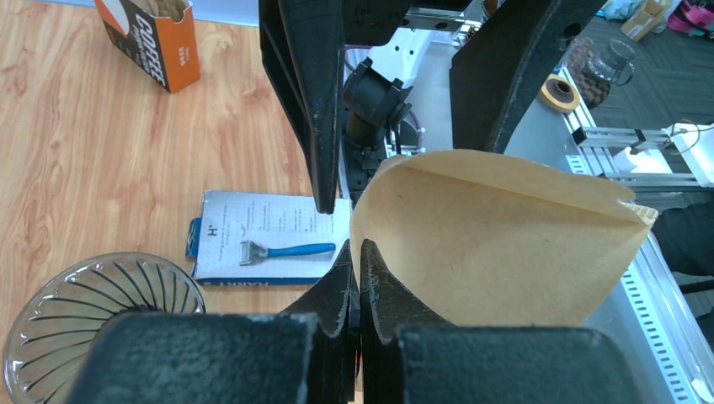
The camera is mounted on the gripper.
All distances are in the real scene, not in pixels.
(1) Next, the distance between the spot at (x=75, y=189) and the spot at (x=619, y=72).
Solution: 132.4 cm.
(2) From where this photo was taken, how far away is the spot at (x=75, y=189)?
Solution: 44.8 cm.
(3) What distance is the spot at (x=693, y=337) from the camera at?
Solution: 60.9 cm.
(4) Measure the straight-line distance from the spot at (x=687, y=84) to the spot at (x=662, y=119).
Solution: 64.2 cm.
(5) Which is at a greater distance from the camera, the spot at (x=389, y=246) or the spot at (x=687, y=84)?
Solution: The spot at (x=687, y=84).
